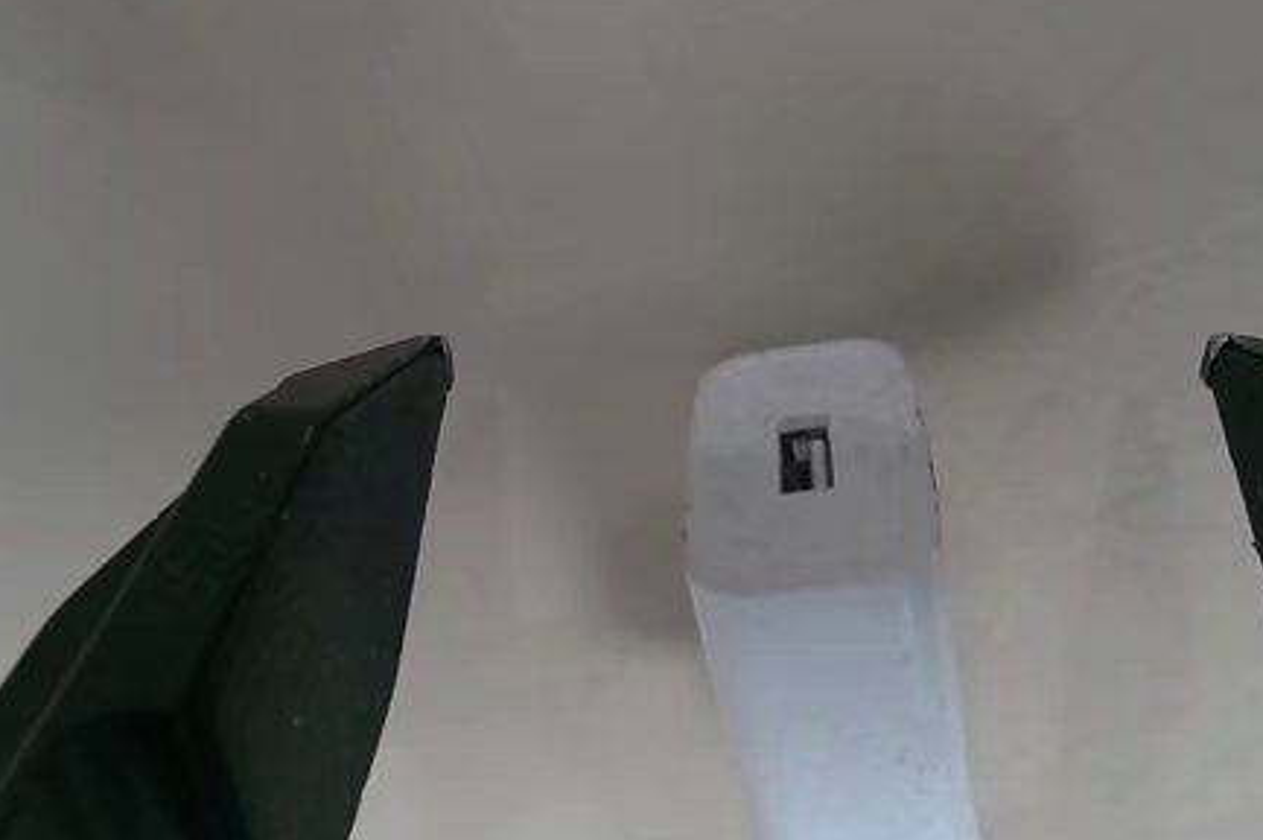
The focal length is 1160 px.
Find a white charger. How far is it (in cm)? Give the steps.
Position in the image: (812, 532)
Opposite edges: (707, 653), (947, 623)
Span in pixels = √((947 - 707)² + (653 - 623)²) = 242 px
True span ≈ 2.2 cm
Depth = focal length × true span / span in pixels = 1160 × 2.2 / 242 = 10.5 cm
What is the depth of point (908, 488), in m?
0.104
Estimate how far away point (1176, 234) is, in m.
0.117
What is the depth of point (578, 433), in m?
0.130
